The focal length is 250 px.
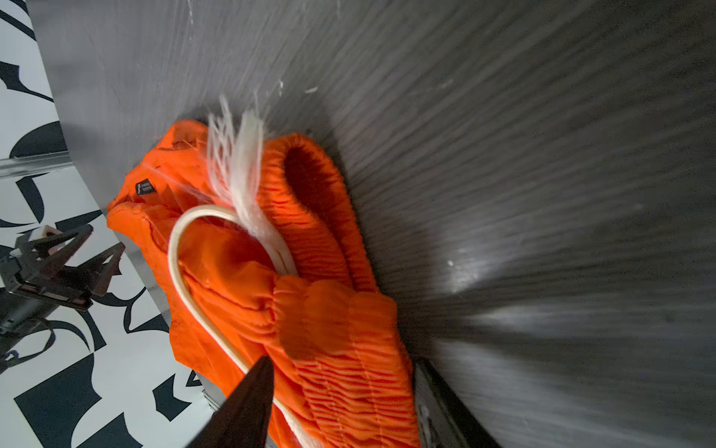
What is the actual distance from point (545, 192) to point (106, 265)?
0.570 meters

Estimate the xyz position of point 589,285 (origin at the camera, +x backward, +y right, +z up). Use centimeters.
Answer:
(-6.5, 6.4, -1.4)

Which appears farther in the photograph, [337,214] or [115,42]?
[115,42]

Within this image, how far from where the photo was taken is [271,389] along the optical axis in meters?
0.090

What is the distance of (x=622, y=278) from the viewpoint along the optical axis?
60mm

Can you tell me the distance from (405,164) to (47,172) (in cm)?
100.9

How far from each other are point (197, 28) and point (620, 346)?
202 millimetres

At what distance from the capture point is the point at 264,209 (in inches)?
3.98

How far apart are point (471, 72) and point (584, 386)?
0.090m

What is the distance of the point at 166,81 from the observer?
0.559ft

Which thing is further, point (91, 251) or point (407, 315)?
point (91, 251)

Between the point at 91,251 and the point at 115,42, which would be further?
the point at 91,251

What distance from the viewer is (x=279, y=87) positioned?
0.107 metres

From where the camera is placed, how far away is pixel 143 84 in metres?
0.198

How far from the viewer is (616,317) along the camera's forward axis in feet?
0.208

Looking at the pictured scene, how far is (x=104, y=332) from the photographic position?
66.8cm

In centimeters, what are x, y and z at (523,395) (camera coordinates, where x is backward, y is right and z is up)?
(-8.8, 6.4, -5.5)

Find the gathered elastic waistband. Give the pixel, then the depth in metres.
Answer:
(349,329), 0.087 metres
